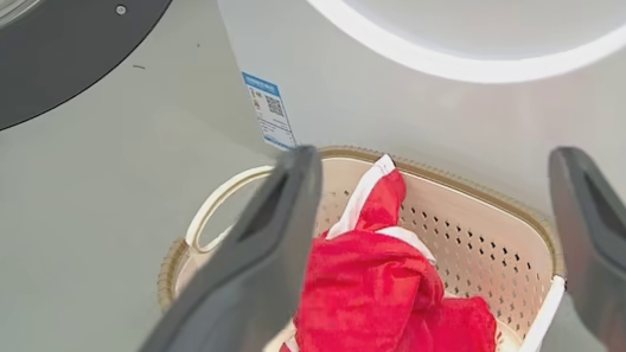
(1) What's the camera's distance to the surface at <344, 321>? (Unit: centimetres) Tell me briefly.
Solution: Roughly 44.9 centimeters.
(2) What's the camera's distance to the surface at <61, 64>? (Unit: centimetres) Tell me briefly.
Solution: Roughly 51.7 centimeters.
(3) What's the camera's distance to the surface at <38, 269>? (Unit: centimetres) Tell me briefly.
Solution: Roughly 76.0 centimeters.
(4) What's the camera's distance to the surface at <481, 32>? (Unit: centimetres) Tell me briefly.
Solution: Roughly 45.5 centimeters.
(5) What's the camera's distance to the surface at <588, 104>? (Unit: centimetres) Tell me briefly.
Solution: Roughly 40.2 centimeters.
(6) What's the camera's distance to the surface at <88, 70>? (Unit: centimetres) Tell me briefly.
Solution: Roughly 53.2 centimeters.
(7) Guess how far the surface at <344, 283> is from the lens. (Unit: centimetres) Answer in a sentence.
Solution: That's 47.3 centimeters.
(8) Checking: how far is the surface at <88, 70> from the surface at <344, 283>? (Unit: centimetres) Answer in a sentence.
Solution: That's roughly 28.7 centimeters.
